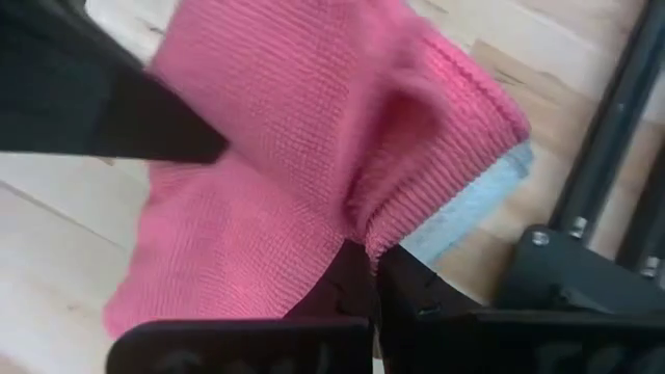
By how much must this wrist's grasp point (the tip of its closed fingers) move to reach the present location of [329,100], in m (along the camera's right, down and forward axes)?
(-0.012, -0.048, 0.002)

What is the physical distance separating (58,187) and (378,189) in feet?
0.762

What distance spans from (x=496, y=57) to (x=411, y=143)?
20.0cm

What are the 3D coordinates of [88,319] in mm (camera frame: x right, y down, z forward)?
(-160, 86, 219)

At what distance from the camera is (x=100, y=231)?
0.224 metres

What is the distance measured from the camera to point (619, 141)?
23.1 cm

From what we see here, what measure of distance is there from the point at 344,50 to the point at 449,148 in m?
0.046

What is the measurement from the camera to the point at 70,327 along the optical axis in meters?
0.218

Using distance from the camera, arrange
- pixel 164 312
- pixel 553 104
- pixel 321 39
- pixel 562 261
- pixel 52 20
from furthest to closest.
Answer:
1. pixel 553 104
2. pixel 562 261
3. pixel 164 312
4. pixel 321 39
5. pixel 52 20

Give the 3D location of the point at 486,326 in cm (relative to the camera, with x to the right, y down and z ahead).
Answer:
(1.7, 1.5, 3.7)

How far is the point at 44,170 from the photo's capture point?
0.741ft

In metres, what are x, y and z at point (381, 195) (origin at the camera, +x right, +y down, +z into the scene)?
(0.015, 0.002, 0.105)

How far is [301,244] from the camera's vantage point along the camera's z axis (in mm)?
132

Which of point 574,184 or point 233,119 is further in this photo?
point 574,184

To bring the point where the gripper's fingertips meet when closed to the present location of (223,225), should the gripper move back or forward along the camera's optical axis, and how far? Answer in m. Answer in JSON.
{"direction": "forward", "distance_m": 0.034}

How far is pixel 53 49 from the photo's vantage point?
85mm

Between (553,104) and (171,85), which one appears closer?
(171,85)

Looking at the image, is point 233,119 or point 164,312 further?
point 164,312

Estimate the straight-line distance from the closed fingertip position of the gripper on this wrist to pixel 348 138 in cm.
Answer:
3.5

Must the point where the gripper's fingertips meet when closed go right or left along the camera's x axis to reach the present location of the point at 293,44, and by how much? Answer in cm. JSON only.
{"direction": "left", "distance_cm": 2.3}

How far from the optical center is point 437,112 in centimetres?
9.8

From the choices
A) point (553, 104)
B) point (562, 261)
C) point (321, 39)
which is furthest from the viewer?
point (553, 104)

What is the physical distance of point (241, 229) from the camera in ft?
0.463

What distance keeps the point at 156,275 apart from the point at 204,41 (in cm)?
10.1

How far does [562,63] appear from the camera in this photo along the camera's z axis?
0.841ft

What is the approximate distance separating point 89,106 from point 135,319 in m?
0.102

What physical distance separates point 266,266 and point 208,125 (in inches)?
2.34
